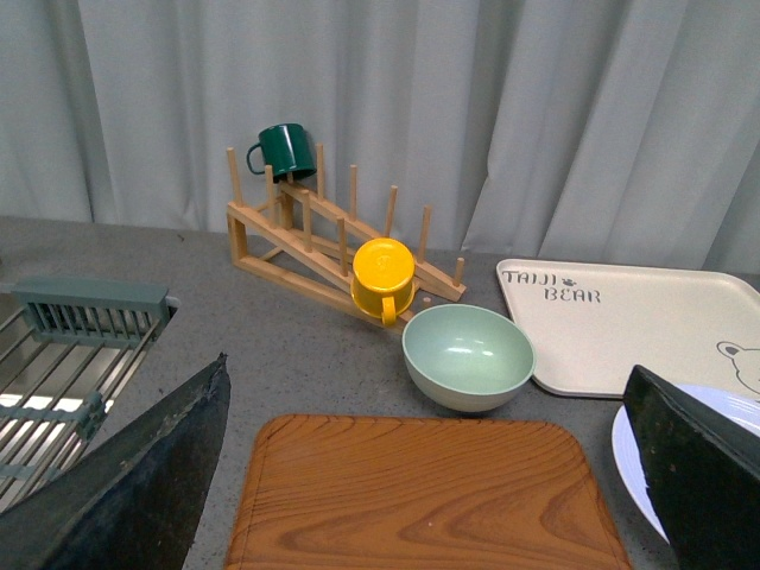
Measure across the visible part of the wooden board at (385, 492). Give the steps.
Actual size ≈ 30.5 cm
Endpoints: (242, 492), (600, 492)
Apparent size = 600 - 242 = 358 px
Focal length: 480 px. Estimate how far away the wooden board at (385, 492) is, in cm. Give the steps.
Distance from the camera = focal length * actual size / apparent size = 480 * 30.5 / 358 = 40.9 cm
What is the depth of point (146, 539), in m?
0.071
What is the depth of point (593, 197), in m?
0.704
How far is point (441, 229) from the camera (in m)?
0.746
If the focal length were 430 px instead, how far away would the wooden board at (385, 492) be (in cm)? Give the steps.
Distance from the camera = focal length * actual size / apparent size = 430 * 30.5 / 358 = 36.6 cm
